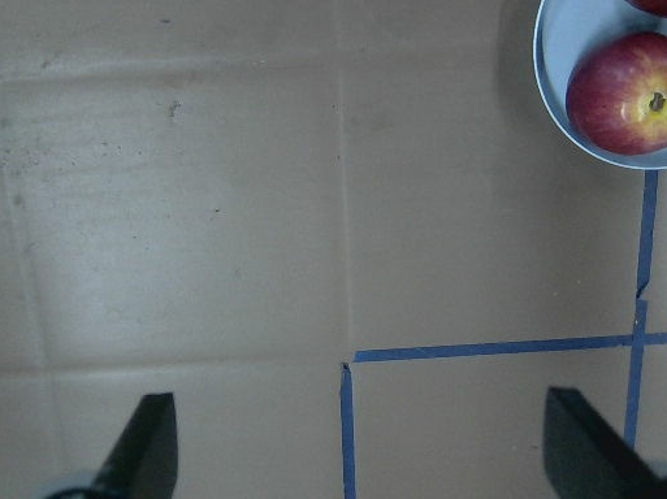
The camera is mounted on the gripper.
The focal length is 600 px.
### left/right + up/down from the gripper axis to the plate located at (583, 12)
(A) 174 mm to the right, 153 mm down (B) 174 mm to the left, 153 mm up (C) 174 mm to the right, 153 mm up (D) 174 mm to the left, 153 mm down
C

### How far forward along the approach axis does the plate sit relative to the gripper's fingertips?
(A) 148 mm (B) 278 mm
B

